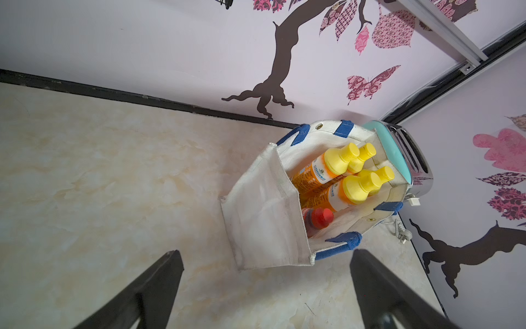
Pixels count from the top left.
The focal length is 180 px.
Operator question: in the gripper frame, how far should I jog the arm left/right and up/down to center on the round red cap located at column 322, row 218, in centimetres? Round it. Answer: Right 9 centimetres, down 12 centimetres
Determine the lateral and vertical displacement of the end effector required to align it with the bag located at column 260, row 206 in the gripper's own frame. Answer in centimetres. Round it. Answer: Left 1 centimetre, down 11 centimetres
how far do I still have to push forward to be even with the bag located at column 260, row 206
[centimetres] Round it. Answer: Approximately 17 centimetres
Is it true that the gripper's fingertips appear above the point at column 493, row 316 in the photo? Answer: Yes
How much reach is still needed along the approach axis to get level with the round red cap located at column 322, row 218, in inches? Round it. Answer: Approximately 6 inches
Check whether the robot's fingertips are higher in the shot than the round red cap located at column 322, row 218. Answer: No
